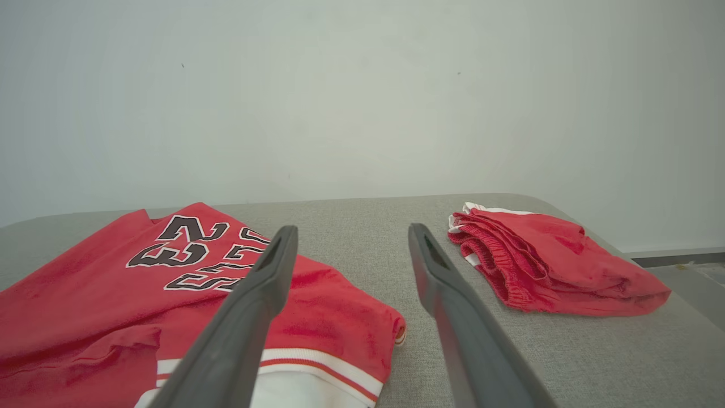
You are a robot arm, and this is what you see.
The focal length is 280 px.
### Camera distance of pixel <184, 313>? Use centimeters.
20.9 centimeters

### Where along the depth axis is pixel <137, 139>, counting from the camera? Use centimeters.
60.8 centimeters

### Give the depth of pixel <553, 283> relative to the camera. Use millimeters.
237 millimeters

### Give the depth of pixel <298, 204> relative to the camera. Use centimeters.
46.5 centimeters

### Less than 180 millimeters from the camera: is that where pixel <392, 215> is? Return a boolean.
false

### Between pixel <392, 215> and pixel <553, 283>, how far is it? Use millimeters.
227 millimeters

